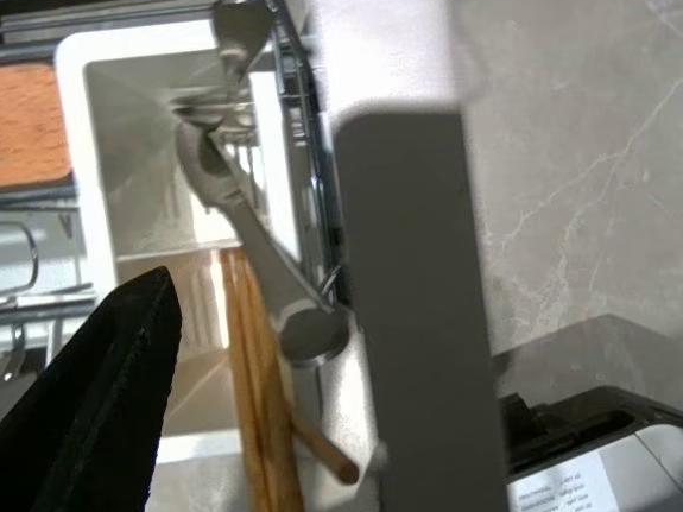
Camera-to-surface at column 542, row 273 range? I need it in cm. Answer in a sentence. Its depth is about 85.0 cm.
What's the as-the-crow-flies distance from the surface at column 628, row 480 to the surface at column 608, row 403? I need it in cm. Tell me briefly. 26.6 cm
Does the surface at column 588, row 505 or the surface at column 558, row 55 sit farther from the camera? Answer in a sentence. It's the surface at column 558, row 55.
